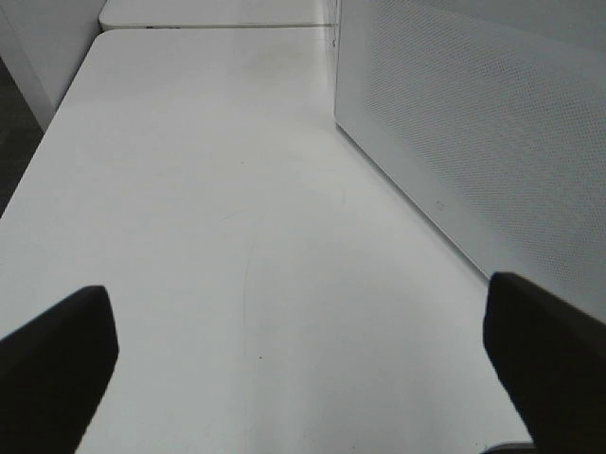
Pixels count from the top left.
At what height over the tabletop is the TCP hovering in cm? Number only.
24.5
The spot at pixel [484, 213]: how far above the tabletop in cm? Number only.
6.2
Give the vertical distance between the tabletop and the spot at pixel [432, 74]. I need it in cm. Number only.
14.1
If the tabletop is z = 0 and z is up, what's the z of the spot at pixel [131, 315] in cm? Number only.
0.0
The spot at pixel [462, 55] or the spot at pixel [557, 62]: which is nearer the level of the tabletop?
spot at pixel [462, 55]
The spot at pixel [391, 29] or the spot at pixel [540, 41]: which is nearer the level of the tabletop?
spot at pixel [391, 29]
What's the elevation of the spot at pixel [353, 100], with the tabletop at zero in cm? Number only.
5.3
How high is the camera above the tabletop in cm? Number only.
35.7
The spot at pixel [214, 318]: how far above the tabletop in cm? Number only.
0.0
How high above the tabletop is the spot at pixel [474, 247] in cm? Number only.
1.7
